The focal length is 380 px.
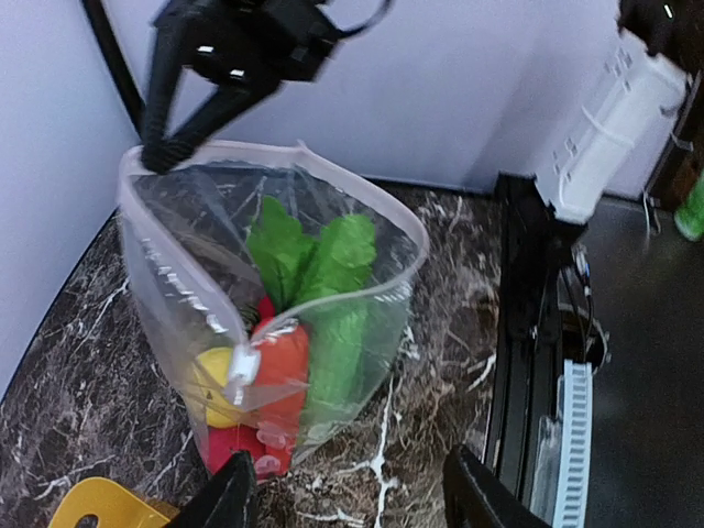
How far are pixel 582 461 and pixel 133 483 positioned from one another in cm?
52.0

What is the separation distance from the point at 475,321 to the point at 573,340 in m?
0.135

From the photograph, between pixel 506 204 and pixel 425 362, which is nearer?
pixel 425 362

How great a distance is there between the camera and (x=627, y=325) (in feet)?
1.332

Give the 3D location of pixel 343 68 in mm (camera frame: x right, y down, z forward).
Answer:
(1, -308, 537)

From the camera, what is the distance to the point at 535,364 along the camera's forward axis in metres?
0.400

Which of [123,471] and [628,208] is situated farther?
[628,208]

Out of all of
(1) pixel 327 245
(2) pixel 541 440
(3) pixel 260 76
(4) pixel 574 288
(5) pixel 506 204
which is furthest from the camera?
(5) pixel 506 204

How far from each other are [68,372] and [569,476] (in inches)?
26.65

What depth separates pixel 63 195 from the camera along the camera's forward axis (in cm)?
55.6

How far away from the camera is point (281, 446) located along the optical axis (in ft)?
0.964

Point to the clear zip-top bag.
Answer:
[176, 253]

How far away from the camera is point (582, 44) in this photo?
1.282 ft

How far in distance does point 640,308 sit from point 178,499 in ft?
2.118

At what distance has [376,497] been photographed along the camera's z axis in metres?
0.336

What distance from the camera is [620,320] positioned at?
41.2 centimetres

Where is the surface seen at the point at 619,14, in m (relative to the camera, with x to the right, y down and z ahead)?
(0.245, -0.222, 0.218)

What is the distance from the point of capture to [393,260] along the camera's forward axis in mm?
240
